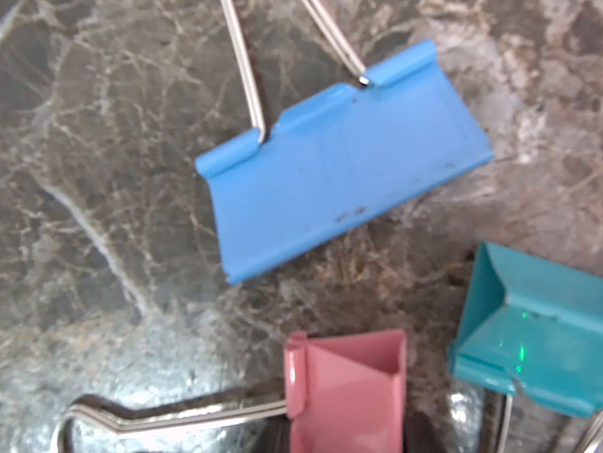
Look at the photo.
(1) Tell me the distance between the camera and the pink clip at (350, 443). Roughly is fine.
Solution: Roughly 8 cm.
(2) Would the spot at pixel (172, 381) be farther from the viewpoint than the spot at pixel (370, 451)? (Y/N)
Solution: Y.
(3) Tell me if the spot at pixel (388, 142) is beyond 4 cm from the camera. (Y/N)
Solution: Y.
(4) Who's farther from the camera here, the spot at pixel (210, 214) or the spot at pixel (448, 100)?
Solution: The spot at pixel (210, 214).
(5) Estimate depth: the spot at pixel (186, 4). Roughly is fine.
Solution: Roughly 9 cm.
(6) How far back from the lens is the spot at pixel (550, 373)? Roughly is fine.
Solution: Roughly 8 cm.
